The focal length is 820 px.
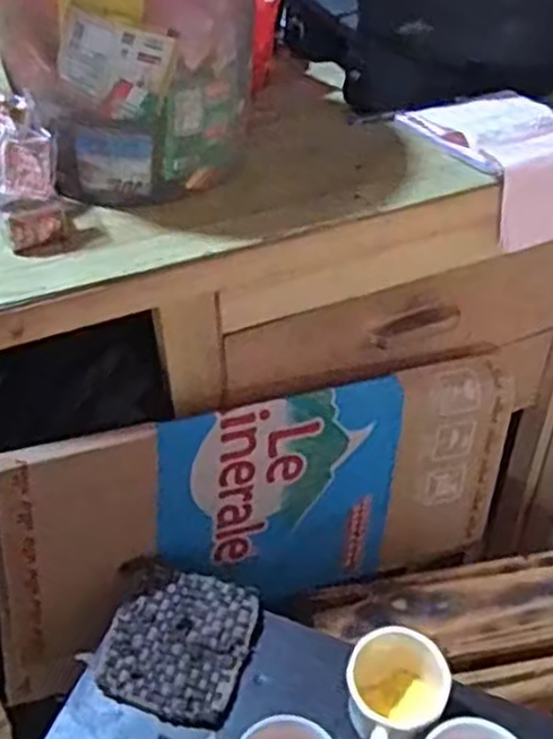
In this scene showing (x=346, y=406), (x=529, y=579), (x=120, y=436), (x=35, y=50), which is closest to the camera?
(x=35, y=50)

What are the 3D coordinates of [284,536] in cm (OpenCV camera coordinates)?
(0.8, 17.2, 85.4)

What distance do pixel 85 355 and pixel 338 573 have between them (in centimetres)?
38.2

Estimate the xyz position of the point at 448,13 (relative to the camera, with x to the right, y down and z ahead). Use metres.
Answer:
(0.169, -0.351, 0.785)

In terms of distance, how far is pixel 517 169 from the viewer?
0.73 meters

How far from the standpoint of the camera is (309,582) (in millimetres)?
906

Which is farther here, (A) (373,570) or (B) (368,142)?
(A) (373,570)

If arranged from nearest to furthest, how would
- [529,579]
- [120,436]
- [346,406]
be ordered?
1. [120,436]
2. [346,406]
3. [529,579]

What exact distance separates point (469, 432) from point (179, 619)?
1.175 feet

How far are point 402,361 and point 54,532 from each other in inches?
14.83

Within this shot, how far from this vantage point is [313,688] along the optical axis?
2.362ft

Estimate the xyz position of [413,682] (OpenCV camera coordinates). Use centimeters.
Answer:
(11.4, 26.0, 69.8)

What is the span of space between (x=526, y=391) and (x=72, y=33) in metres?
0.70

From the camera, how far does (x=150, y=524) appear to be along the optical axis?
790 millimetres

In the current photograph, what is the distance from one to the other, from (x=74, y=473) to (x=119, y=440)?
1.89 inches

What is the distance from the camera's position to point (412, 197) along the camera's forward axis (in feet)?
2.41

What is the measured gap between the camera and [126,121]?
2.189ft

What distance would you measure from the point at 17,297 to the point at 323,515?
15.50 inches

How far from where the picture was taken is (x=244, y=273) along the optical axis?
0.71 metres

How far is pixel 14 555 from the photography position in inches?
28.27

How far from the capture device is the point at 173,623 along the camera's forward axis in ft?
2.46

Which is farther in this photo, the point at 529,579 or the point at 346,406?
the point at 529,579

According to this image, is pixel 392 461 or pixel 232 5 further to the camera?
pixel 392 461
